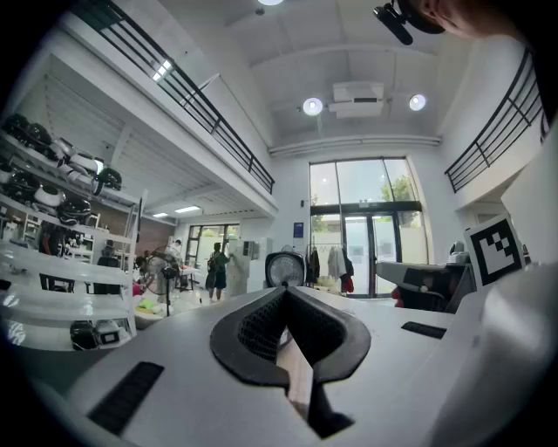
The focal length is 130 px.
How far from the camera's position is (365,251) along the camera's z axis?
3.309 m

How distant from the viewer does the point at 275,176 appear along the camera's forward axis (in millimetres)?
4616

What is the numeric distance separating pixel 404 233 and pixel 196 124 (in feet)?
17.180

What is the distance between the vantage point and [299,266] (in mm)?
717

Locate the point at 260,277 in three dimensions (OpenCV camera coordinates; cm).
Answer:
(-62.6, 143.1, 332.0)

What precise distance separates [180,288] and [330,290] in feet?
15.206

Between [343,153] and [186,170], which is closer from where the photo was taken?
[186,170]

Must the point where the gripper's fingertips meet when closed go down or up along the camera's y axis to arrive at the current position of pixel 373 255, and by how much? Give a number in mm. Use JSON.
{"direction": "down", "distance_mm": 841}

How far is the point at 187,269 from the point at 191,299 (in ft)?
3.715

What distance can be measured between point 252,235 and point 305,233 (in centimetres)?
176.0

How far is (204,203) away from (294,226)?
9.754ft

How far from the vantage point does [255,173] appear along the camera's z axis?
11.377 ft

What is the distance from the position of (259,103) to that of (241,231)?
4.248m

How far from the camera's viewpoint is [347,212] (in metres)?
3.724

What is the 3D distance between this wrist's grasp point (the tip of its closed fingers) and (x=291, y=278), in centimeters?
68.2

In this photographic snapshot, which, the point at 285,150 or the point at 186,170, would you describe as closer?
the point at 186,170

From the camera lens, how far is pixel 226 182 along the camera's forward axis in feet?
7.140

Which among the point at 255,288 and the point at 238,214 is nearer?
the point at 255,288

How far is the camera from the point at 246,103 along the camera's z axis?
2.883m

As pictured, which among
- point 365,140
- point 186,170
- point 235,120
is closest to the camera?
point 186,170

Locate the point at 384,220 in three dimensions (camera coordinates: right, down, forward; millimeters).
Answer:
(2923, -75, 3341)

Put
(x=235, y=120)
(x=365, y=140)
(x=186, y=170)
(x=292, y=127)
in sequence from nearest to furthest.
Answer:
(x=186, y=170), (x=235, y=120), (x=365, y=140), (x=292, y=127)

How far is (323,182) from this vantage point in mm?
4203

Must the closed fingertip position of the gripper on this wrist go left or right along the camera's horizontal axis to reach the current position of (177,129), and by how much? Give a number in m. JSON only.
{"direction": "left", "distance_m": 1.379}

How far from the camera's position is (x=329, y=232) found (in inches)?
148.88

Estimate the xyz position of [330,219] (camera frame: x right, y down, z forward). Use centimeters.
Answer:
(138.4, -10.4, 386.5)

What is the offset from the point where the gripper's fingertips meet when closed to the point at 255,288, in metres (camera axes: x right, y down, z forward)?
(-0.752, 1.685, 3.151)
